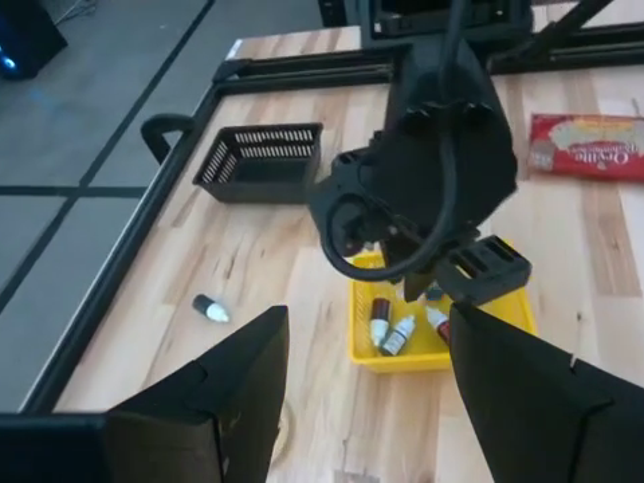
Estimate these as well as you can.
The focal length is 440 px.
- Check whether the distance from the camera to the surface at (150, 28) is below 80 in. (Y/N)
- N
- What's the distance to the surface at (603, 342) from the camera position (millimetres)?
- 379 mm
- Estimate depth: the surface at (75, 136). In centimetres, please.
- 265.2 cm
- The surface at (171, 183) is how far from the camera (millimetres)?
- 660 mm
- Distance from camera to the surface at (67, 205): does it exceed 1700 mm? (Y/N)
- Y
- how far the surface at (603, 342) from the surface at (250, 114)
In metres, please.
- 0.595 m
